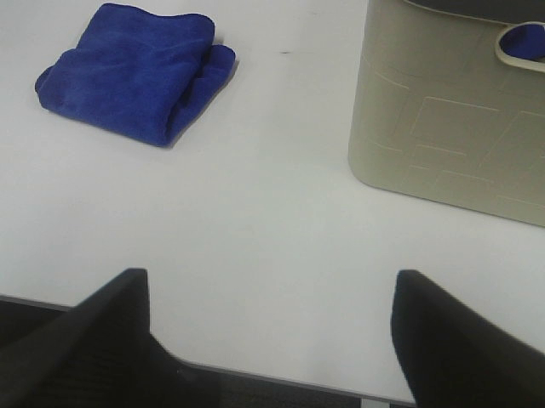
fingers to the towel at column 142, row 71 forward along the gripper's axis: 14.3 inches.
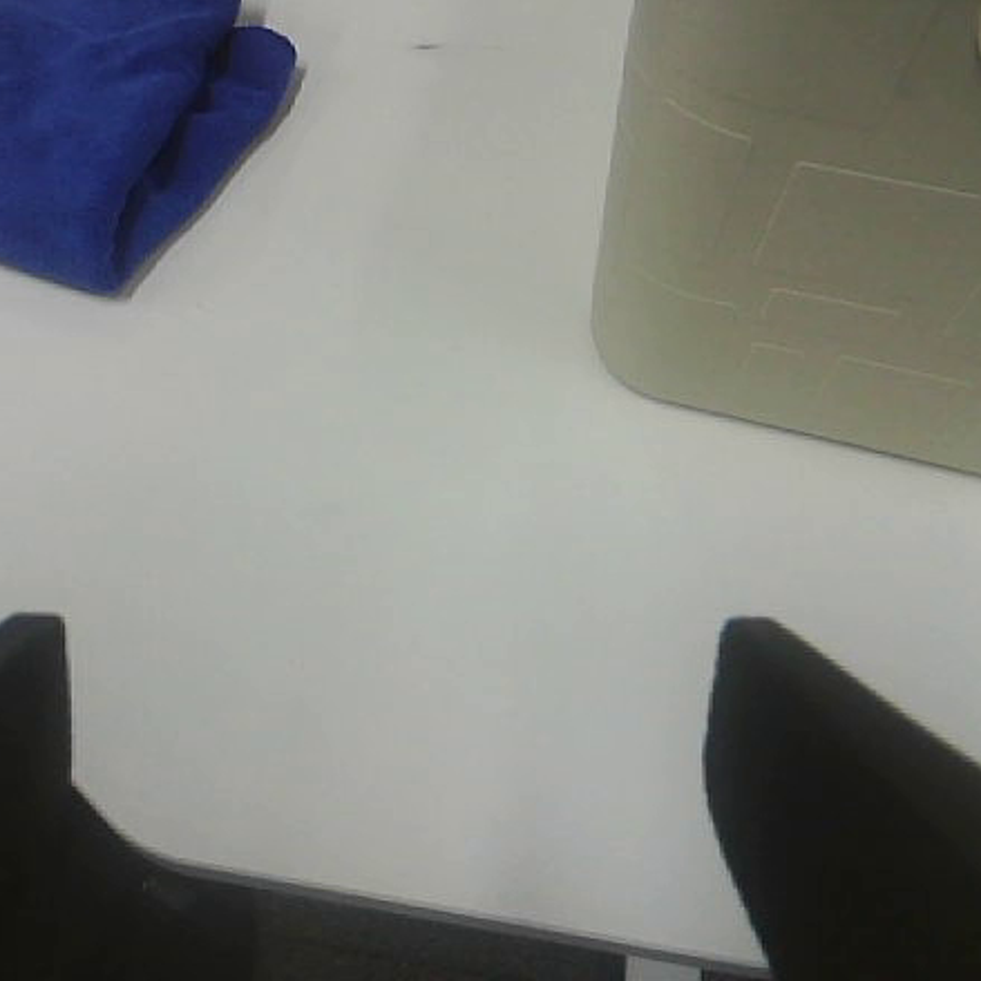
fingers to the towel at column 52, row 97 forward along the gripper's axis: 14.2 inches.
